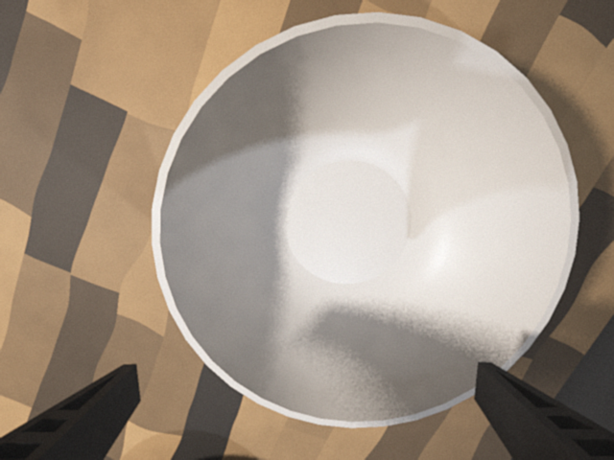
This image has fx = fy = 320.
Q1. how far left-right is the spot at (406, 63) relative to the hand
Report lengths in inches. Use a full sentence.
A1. Relative to the jaws, the side-to-side position of the spot at (406, 63) is 1.5 in right.

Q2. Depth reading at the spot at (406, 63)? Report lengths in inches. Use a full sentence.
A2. From the lens, the spot at (406, 63) is about 4.7 in away.

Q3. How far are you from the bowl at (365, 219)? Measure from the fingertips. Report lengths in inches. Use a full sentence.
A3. Right now, the bowl is 3.5 in from the gripper tips.

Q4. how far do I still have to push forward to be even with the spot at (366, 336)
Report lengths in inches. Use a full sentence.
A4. The approach-axis offset between the TCP and the spot at (366, 336) is 2.4 in.

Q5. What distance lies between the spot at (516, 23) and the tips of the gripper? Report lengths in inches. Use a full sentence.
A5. The distance separating the spot at (516, 23) from the fingertips is 7.2 in.

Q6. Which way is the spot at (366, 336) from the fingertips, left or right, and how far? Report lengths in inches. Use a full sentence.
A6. The left-right offset of the spot at (366, 336) with respect to the end effector is 1.2 in right.

